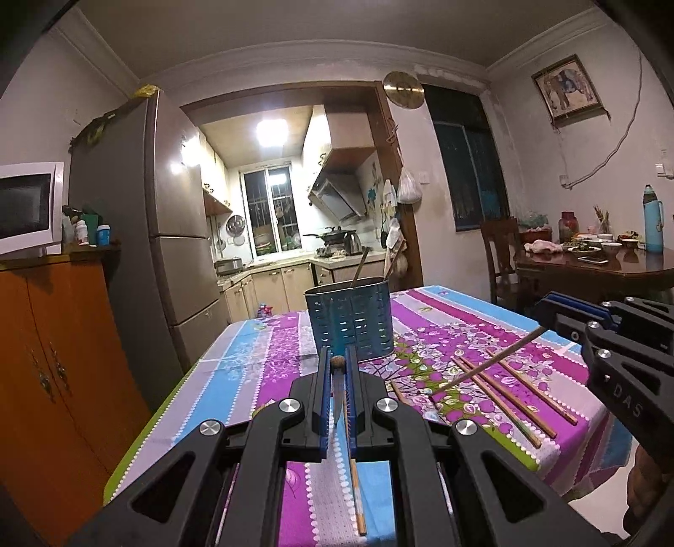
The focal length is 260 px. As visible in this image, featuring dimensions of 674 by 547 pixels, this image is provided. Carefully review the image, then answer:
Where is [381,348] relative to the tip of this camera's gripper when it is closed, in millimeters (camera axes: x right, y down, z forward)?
(84, 78, 330)

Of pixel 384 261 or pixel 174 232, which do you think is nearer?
pixel 174 232

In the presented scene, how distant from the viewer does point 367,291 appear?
43.8 cm

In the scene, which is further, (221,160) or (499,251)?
(221,160)

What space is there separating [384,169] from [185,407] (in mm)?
1918

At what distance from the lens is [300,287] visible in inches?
129.54

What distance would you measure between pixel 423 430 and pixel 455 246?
1.955 m

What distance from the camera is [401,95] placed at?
5.041 ft

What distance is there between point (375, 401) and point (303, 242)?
376.9 cm

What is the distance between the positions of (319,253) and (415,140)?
1560 mm

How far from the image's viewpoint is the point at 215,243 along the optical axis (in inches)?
130.59

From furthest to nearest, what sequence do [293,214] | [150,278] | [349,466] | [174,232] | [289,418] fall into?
[293,214], [174,232], [150,278], [349,466], [289,418]

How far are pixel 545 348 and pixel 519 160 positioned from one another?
7.967 ft

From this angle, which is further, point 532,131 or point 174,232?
point 532,131

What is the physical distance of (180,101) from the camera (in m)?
1.232

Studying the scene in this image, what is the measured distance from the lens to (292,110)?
6.963 feet

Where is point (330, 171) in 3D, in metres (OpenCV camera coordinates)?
(-0.057, -1.147, 2.410)

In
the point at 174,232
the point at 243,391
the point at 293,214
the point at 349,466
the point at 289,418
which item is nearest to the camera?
the point at 289,418

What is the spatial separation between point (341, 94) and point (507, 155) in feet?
5.424

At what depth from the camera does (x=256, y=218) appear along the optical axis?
3.596 m

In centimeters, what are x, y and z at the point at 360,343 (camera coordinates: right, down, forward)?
(4.3, 10.0, 45.3)

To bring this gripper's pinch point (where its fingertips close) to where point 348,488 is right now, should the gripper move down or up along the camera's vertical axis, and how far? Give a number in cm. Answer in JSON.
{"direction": "down", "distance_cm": 16.1}

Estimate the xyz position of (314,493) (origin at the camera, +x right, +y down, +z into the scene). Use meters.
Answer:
(-0.021, 0.203, 0.194)

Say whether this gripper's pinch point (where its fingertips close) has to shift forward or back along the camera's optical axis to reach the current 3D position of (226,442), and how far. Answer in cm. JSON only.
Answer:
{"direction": "back", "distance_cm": 6.7}

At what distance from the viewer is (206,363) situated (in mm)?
541

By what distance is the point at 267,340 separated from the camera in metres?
0.652

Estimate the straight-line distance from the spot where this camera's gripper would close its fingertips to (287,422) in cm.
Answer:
6.1
